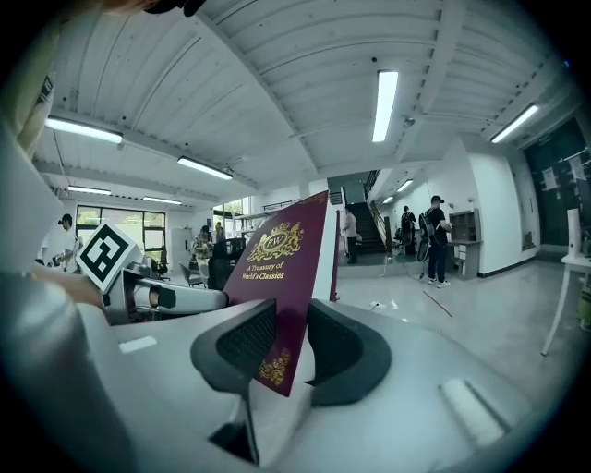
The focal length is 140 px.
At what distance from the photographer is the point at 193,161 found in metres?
1.88

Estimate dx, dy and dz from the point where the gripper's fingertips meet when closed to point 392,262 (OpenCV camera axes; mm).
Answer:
(2426, 689, 2807)

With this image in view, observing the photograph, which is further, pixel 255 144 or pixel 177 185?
pixel 177 185

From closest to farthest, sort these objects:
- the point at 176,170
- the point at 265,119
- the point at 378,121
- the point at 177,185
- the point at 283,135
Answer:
the point at 378,121
the point at 265,119
the point at 283,135
the point at 176,170
the point at 177,185

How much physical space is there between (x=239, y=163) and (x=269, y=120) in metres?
1.36

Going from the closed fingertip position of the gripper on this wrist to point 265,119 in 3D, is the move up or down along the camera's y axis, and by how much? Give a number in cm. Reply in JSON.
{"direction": "up", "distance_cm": 169.7}

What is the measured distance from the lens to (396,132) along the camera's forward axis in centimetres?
190.1

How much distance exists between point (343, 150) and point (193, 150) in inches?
117.03

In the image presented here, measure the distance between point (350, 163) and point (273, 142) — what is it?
6.569 ft

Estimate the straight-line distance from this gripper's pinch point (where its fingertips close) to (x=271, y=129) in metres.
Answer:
2.50

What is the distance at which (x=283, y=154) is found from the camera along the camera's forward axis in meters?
2.70

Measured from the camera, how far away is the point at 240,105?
1.38 m

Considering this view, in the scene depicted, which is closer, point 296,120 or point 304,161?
point 296,120

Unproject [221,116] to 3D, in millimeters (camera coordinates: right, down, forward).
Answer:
(-998, -1609, 1490)

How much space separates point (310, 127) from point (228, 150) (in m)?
1.54

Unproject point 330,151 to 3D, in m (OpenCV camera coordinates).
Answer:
(0.787, -1.710, 2.651)

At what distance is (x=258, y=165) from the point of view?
3.02m

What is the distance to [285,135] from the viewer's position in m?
2.10

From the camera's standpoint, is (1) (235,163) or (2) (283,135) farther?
(1) (235,163)

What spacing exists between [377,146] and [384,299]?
9.655ft

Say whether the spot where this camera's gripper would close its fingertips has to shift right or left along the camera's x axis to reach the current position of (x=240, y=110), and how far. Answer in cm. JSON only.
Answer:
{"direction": "left", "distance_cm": 69.3}

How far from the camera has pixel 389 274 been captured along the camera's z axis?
2757 millimetres

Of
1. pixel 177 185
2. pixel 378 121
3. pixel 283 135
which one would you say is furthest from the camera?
pixel 177 185

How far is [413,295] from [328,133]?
306.2 cm

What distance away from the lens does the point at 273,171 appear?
133.82 inches

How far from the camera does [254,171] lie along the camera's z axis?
10.737 feet

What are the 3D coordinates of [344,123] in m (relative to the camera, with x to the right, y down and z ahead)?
(0.815, -1.702, 1.784)
